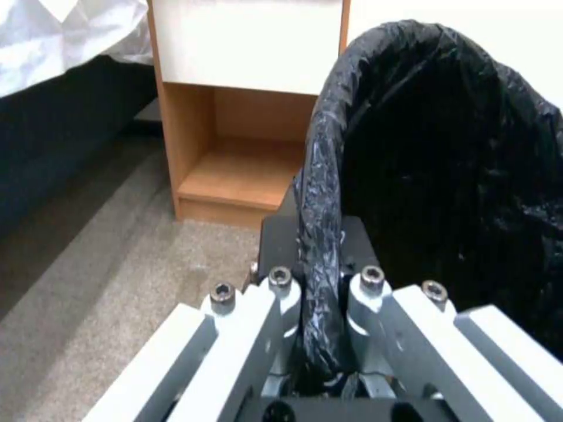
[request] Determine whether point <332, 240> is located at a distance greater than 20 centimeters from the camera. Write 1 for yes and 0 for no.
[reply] 0
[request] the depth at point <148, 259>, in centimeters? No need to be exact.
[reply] 66 centimeters.
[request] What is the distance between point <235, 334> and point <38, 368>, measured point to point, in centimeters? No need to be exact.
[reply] 60 centimeters.
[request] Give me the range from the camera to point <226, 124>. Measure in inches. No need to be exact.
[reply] 38 inches.
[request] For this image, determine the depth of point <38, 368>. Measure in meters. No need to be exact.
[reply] 0.49 meters.
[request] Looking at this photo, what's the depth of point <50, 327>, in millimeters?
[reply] 538 millimeters.
